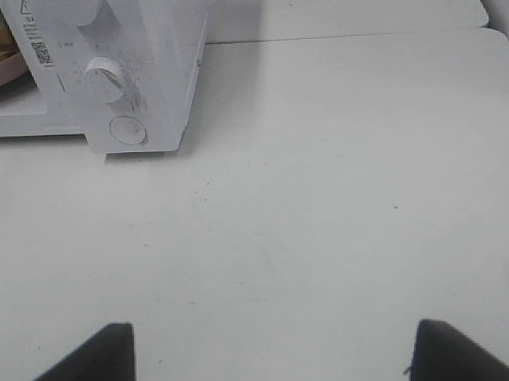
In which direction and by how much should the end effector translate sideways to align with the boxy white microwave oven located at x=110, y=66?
13.4 cm to the left
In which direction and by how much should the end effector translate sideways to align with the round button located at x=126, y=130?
13.9 cm to the left
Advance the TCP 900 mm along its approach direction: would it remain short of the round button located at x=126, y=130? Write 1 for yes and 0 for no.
0
